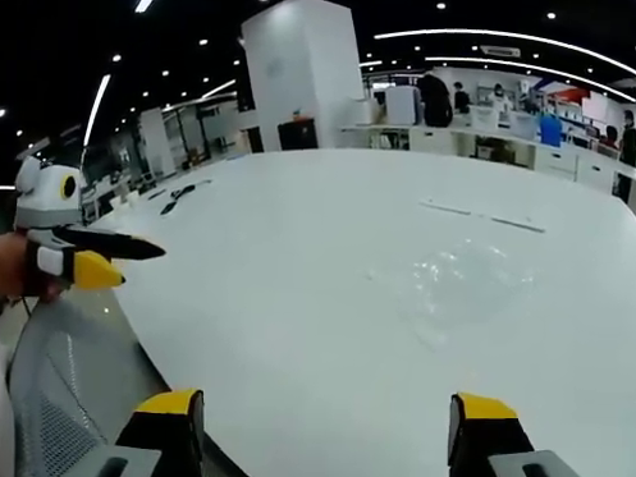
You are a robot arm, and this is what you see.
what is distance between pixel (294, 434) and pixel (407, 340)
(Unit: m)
0.151
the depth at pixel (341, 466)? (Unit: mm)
155
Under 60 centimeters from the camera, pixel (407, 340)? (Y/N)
Y
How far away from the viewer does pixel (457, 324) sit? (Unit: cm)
26.7
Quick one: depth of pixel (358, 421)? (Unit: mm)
190
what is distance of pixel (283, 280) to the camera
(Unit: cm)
39.6
